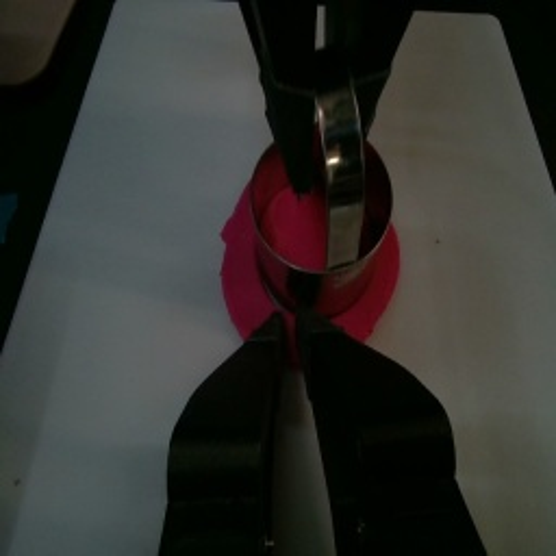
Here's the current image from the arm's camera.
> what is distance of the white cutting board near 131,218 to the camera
6.5 in
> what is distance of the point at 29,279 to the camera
5.9 in
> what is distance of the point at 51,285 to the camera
5.9 in
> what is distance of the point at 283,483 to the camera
4.9 in
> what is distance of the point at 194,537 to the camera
2.6 in
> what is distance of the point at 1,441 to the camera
5.1 in
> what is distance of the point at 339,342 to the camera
4.4 in
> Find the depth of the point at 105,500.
4.9 in
